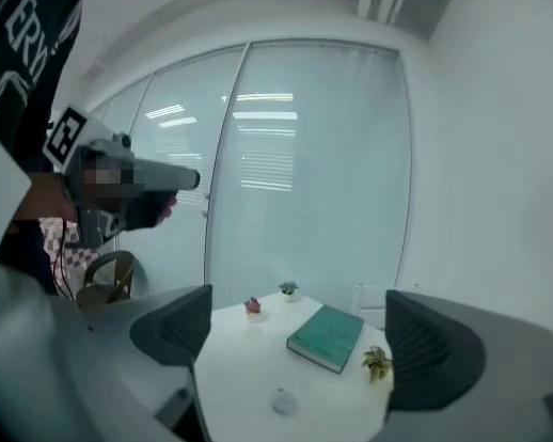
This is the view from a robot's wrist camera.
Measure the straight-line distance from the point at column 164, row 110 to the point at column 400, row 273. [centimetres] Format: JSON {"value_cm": 193.3}
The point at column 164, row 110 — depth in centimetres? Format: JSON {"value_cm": 98.4}
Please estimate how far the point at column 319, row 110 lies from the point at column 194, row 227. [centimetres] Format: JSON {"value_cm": 97.8}
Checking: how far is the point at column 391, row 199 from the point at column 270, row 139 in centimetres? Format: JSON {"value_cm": 70.8}
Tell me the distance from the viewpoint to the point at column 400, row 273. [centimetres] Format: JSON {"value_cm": 67.0}
